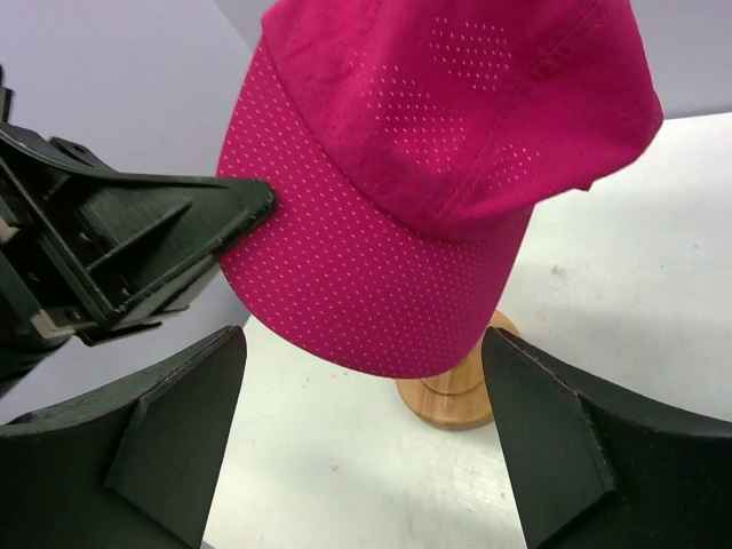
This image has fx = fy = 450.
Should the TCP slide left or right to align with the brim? right
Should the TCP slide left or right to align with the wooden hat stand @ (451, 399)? right
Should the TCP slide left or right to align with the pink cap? right
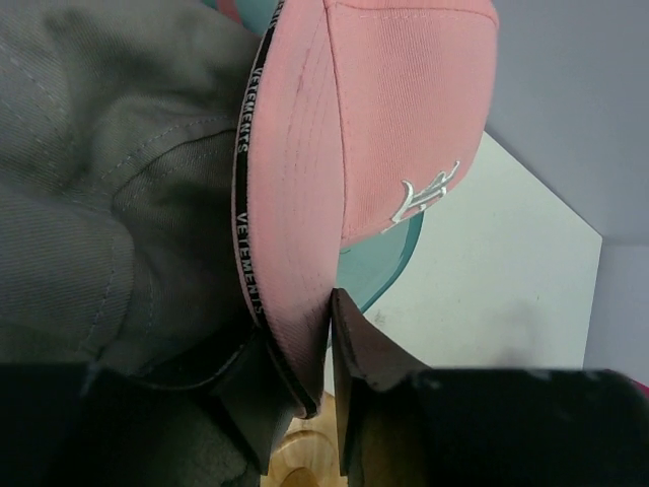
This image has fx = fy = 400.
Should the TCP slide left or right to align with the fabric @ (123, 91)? left
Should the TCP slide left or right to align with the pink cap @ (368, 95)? right
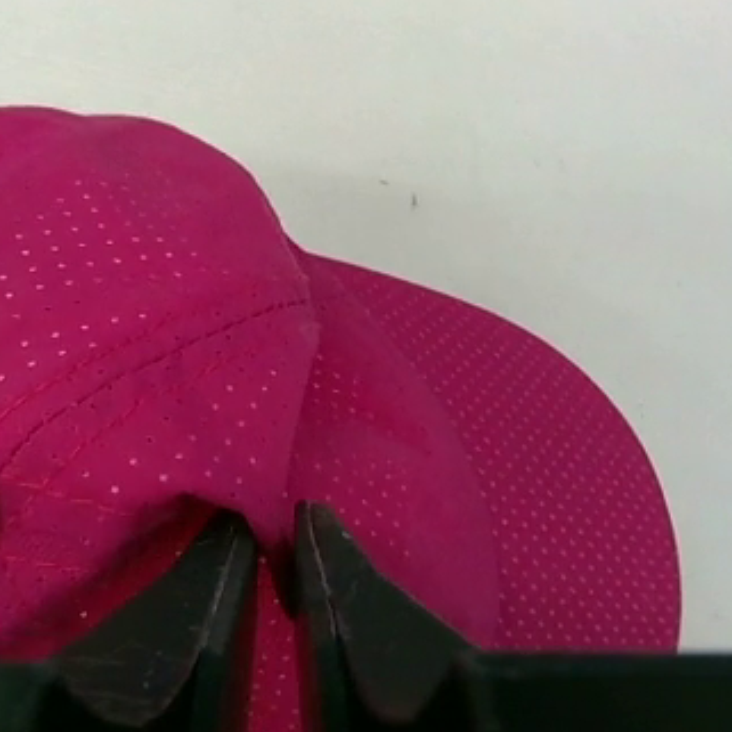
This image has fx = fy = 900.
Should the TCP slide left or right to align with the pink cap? left
